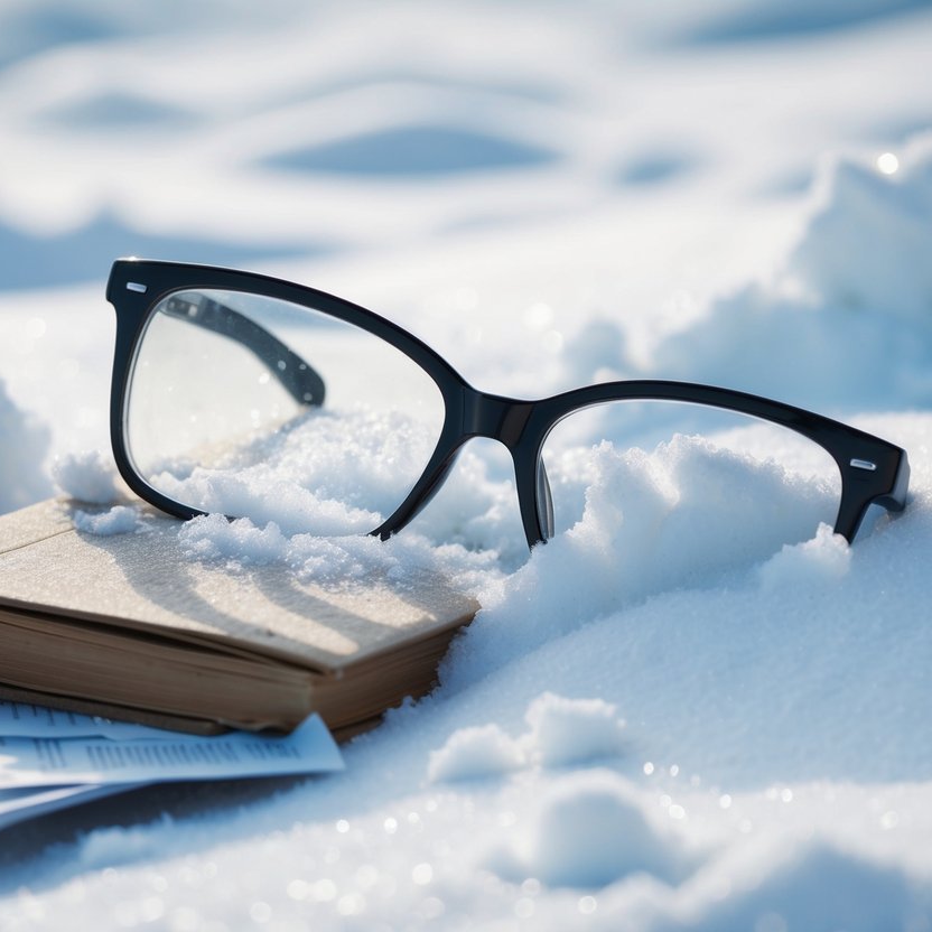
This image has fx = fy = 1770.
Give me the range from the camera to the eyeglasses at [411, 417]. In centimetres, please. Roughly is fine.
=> 31 cm
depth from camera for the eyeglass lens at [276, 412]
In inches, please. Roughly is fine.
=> 13 in
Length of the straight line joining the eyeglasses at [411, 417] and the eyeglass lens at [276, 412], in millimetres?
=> 36 mm
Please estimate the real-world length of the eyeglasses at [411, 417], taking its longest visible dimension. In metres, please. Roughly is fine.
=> 0.14 m
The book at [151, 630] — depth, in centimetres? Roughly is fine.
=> 25 cm
